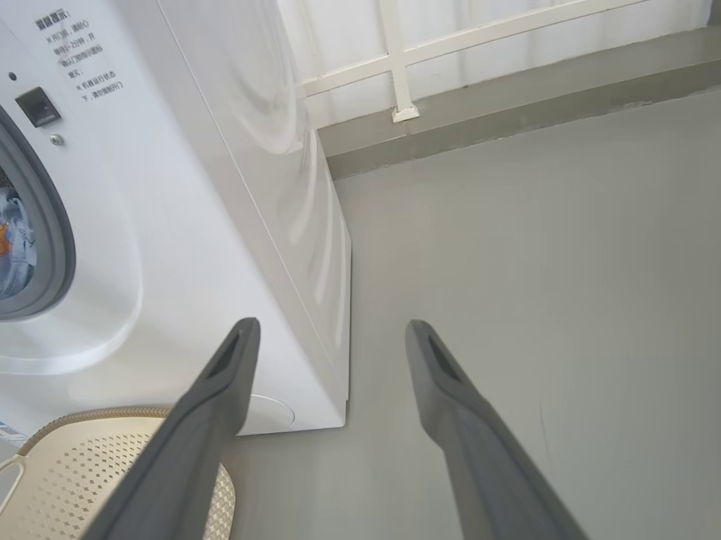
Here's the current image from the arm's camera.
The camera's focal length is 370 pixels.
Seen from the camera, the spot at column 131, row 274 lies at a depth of 287 mm.
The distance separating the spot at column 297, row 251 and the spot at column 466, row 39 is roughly 731 mm.
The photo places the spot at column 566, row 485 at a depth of 357 mm.
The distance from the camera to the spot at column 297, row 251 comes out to 375 mm.
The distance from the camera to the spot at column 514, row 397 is 434 mm.
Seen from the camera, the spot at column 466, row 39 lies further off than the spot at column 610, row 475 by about 472 mm.
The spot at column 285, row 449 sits 447 mm from the camera.
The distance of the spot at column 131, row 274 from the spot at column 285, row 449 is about 288 mm.
